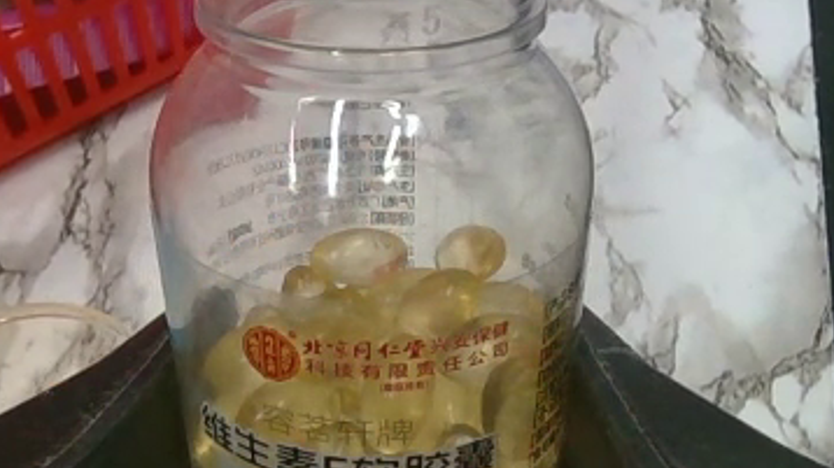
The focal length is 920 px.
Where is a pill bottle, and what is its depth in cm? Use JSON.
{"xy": [373, 159], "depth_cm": 8.5}
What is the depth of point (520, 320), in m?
0.094
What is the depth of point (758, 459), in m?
0.083
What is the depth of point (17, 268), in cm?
36.8
